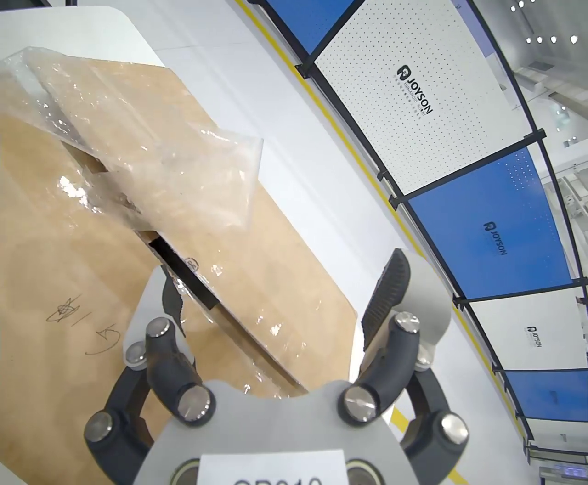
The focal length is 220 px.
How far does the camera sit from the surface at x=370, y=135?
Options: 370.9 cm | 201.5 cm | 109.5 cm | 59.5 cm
201.5 cm
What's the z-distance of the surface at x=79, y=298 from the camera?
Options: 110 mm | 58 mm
110 mm
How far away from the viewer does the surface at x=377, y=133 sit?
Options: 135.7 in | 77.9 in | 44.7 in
77.9 in
